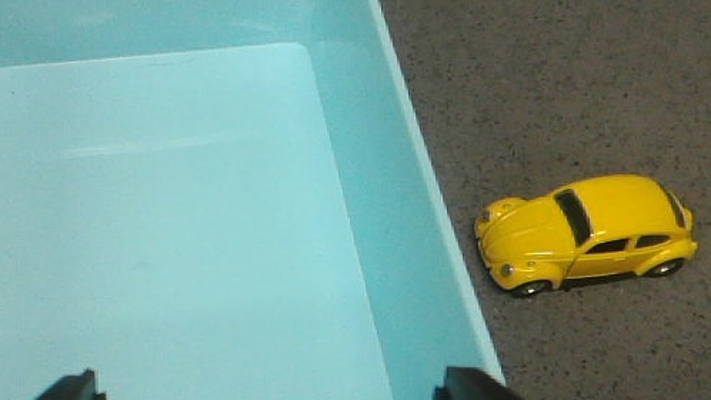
The true width of the yellow beetle @ x=616, y=223 is 4.5 cm.
The direct distance between the blue box @ x=133, y=162 and the yellow beetle @ x=616, y=223 works out to 24.0 cm.
Ranking the yellow beetle @ x=616, y=223 and the blue box @ x=133, y=162 by depth, the farther comes out as the blue box.
